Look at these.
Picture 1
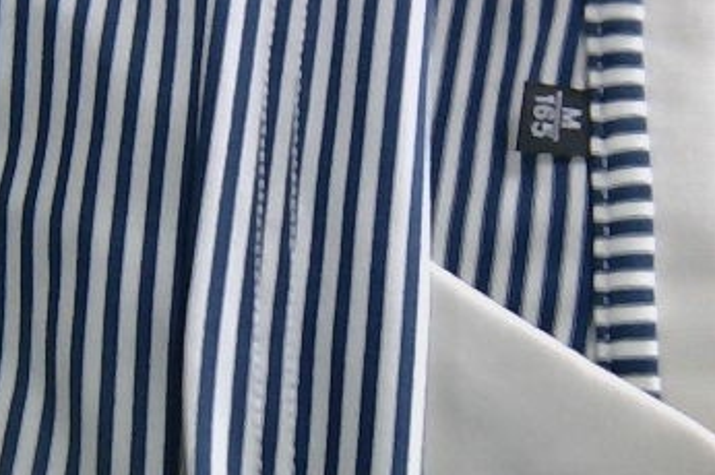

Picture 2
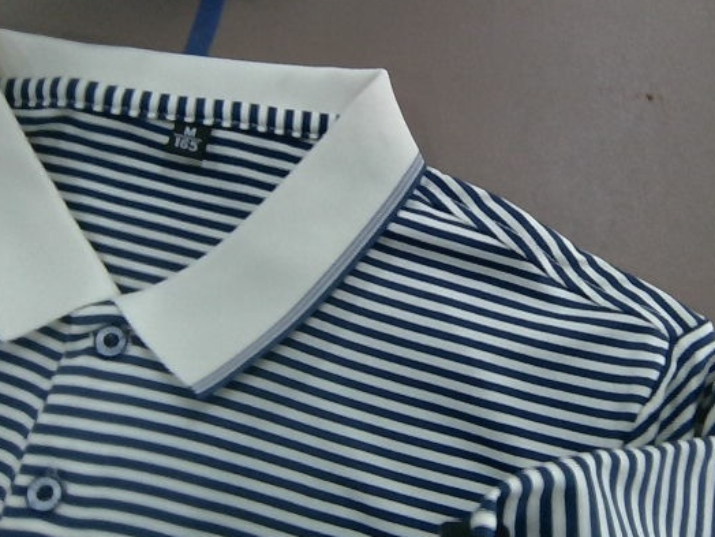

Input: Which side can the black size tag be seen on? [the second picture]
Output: left
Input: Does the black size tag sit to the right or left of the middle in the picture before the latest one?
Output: right
